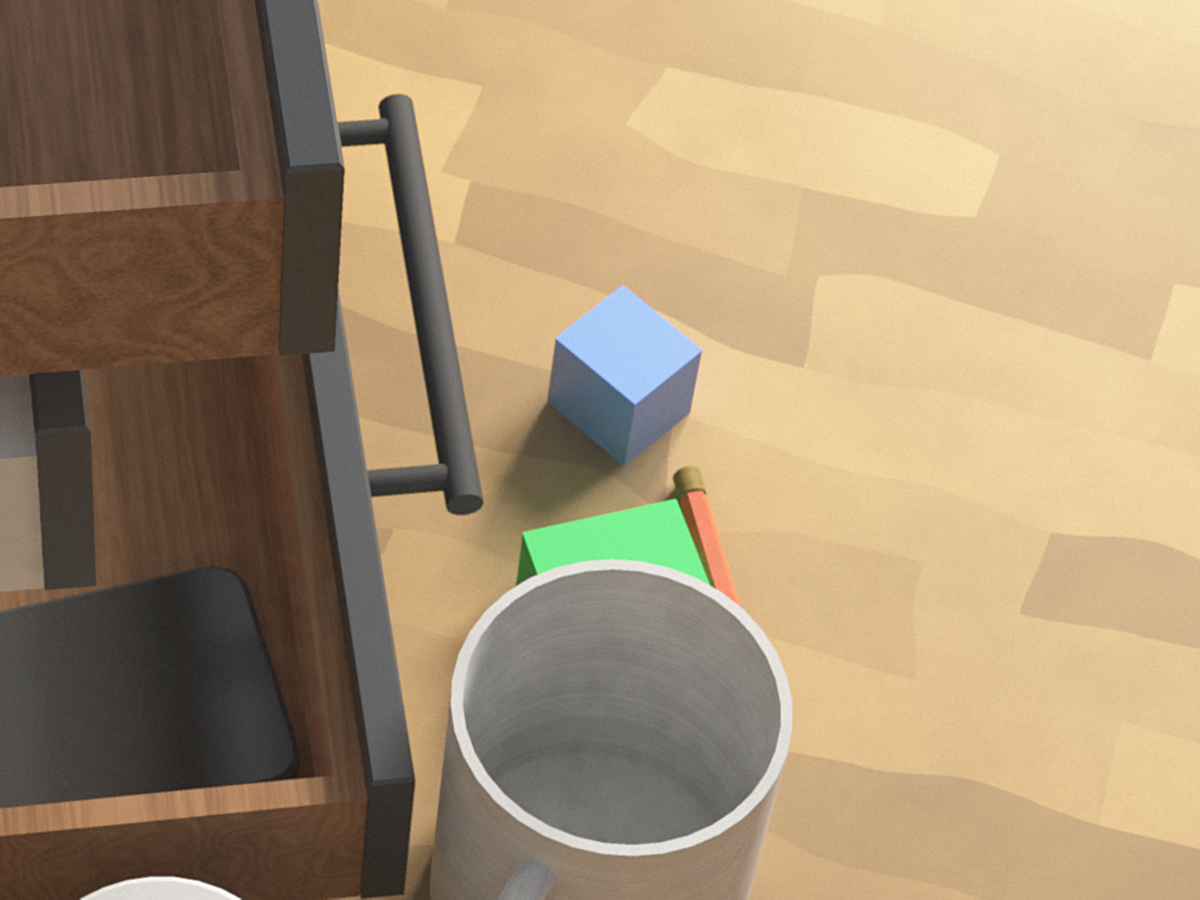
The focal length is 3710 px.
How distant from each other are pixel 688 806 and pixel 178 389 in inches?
7.80

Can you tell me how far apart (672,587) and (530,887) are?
95 mm

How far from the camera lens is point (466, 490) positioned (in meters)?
1.052

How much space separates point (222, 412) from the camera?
1.103 meters

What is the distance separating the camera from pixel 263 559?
3.528 feet

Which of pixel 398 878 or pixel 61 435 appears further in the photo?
pixel 398 878

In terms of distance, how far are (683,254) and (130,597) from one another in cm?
22.8

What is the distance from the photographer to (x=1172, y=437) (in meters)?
1.156

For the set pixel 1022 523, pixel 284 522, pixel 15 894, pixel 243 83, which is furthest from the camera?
pixel 1022 523

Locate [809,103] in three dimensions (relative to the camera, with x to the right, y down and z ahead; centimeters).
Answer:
(6.9, -11.4, 122.0)

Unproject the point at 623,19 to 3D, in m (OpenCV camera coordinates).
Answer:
(0.008, -0.143, 1.233)

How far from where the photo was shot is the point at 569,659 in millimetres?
1022

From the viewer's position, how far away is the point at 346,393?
1034mm

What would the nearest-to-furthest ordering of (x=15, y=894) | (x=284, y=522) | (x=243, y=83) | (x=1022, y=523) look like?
(x=243, y=83) → (x=15, y=894) → (x=284, y=522) → (x=1022, y=523)

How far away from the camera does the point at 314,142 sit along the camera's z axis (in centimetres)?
75.5

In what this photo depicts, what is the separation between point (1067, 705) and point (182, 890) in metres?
0.297

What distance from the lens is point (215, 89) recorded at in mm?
814

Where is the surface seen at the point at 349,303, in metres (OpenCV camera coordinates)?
(-0.078, -0.046, 1.156)

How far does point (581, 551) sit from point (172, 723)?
13.1 centimetres

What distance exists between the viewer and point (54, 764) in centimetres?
102.1

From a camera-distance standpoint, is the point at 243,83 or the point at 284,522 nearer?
the point at 243,83

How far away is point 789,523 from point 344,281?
16.1cm

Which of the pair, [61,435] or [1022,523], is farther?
[1022,523]
